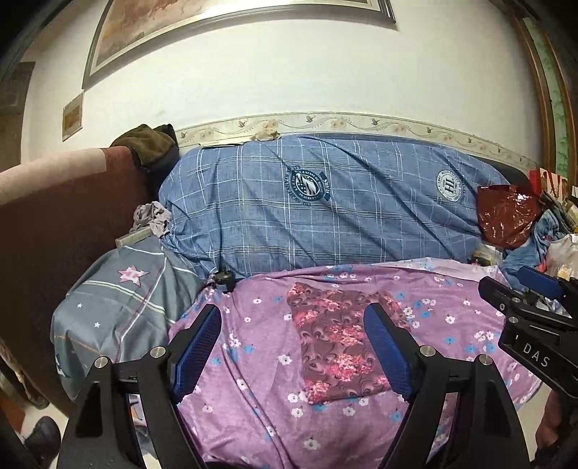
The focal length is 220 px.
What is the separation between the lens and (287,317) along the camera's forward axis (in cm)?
49.9

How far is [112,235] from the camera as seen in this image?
57.9 centimetres

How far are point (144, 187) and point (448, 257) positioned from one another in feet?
3.89

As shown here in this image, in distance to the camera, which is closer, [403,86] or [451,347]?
[451,347]

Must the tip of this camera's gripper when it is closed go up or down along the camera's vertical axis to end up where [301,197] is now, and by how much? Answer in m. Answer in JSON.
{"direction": "up", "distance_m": 0.184}

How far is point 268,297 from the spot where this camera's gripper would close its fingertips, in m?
0.47

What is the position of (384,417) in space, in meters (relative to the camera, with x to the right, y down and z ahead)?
(0.154, 0.281, 0.259)

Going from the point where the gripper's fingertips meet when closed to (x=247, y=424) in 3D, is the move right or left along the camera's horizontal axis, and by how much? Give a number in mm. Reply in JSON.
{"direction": "left", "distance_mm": 67}

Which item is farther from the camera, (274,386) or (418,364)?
(274,386)

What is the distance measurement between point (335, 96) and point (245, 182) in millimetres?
570

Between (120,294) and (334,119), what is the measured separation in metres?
0.97

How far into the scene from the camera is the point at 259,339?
435 millimetres

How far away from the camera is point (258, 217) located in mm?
678

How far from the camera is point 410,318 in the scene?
1.459ft

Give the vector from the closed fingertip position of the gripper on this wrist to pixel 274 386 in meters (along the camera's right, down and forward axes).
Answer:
(-0.028, 0.207, 0.200)

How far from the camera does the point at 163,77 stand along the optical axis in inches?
28.50

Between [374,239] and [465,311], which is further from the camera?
[374,239]

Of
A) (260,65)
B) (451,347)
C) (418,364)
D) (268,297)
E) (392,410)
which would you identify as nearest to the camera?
(418,364)

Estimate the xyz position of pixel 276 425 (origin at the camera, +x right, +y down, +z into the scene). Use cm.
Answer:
(-2.3, 27.9, 26.4)

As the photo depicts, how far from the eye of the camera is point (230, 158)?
68.4 cm

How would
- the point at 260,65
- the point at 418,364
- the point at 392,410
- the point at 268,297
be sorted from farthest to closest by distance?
the point at 260,65 → the point at 268,297 → the point at 392,410 → the point at 418,364

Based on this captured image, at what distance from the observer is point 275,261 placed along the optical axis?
0.68 m

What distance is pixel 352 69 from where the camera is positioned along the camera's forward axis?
73.6 cm

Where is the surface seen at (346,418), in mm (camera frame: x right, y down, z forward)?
(90, 277, 271)

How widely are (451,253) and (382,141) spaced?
474 millimetres

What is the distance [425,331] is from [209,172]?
763 mm

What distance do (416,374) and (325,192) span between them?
2.110 feet
